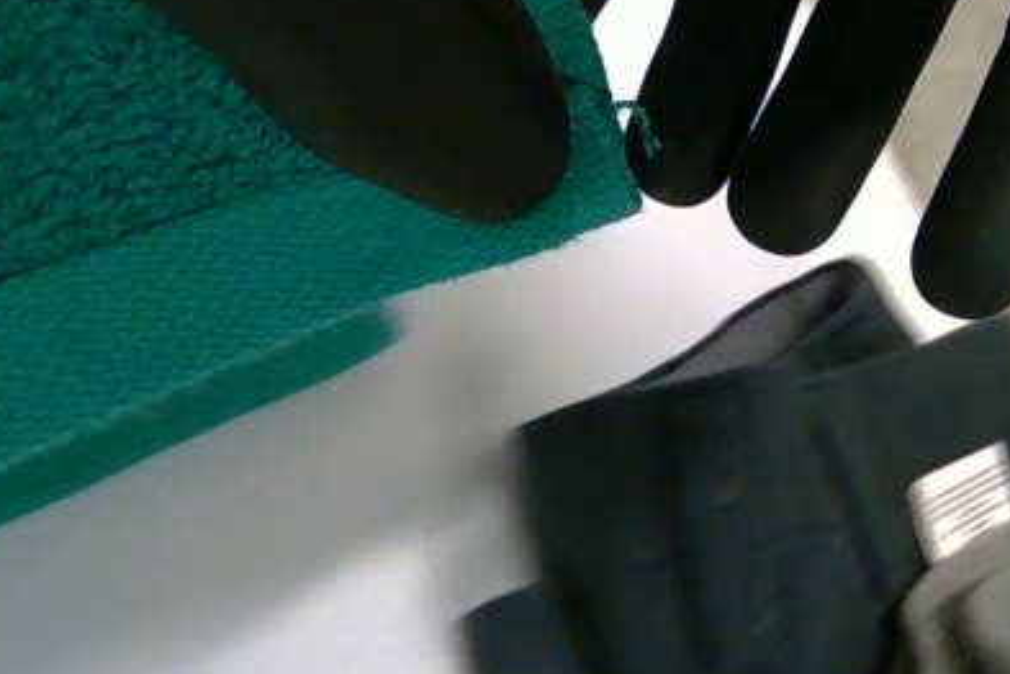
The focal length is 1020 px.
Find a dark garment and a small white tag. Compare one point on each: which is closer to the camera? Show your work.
Dark garment: at (720, 515), depth ≈ 19.0 cm
Small white tag: at (965, 497), depth ≈ 28.4 cm
Comparison: 19.0 < 28.4
Closer: dark garment
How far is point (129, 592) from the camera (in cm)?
16.1
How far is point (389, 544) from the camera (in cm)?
20.1
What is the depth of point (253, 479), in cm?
18.4
